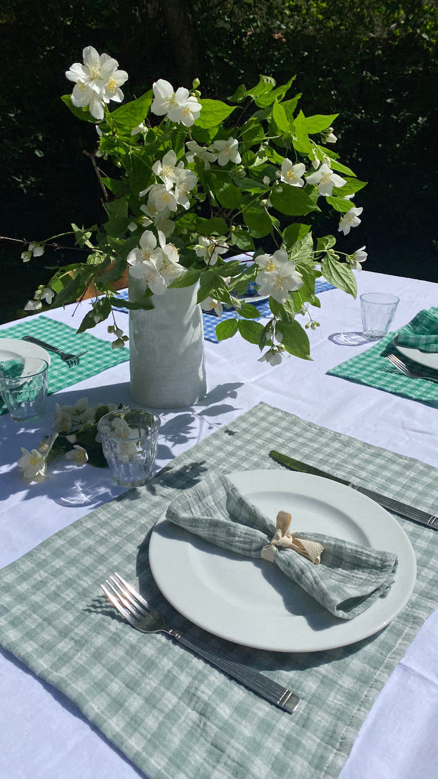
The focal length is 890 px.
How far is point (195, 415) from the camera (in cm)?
122.8
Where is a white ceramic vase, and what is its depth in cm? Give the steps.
Pixel: (166, 347)
Edge pixels: (139, 264), (171, 408)
Size in pixels = √((171 - 139)² + (408 - 264)²) = 148 px
Physical size ≈ 19.7 cm
Distance from the camera = focal length × physical size / size in pixels = 890 × 19.7 / 148 = 118.5 cm
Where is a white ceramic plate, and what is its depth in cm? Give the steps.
Pixel: (263, 584)
Edge pixels: (158, 584), (410, 549)
Size in pixels = √((410 - 158)² + (584 - 549)²) = 254 px
Physical size ≈ 25.1 cm
Distance from the camera = focal length × physical size / size in pixels = 890 × 25.1 / 254 = 87.9 cm
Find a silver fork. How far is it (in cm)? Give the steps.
Pixel: (221, 661)
Edge pixels: (100, 584), (297, 707)
Size in pixels = √((297 - 100)² + (707 - 584)²) = 232 px
Physical size ≈ 21.6 cm
Distance from the camera = focal length × physical size / size in pixels = 890 × 21.6 / 232 = 82.9 cm
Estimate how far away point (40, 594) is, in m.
0.882
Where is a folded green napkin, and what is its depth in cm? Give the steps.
Pixel: (257, 533)
Edge pixels: (179, 497), (384, 594)
Size in pixels = √((384 - 179)² + (594 - 497)²) = 227 px
Physical size ≈ 22.8 cm
Distance from the camera = focal length × physical size / size in pixels = 890 × 22.8 / 227 = 89.4 cm
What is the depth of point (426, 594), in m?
0.882
